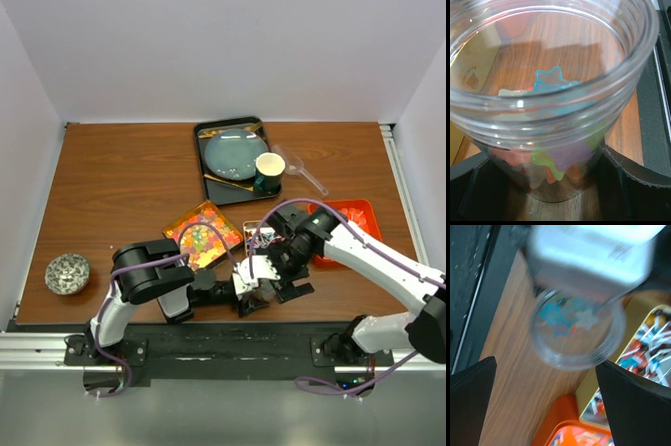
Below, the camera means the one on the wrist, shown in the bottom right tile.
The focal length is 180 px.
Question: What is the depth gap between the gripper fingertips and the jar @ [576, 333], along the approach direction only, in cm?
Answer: About 8.7 centimeters

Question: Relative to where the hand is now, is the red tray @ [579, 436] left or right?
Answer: Right

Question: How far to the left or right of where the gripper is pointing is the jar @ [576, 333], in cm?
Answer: Right: 4.4 centimeters

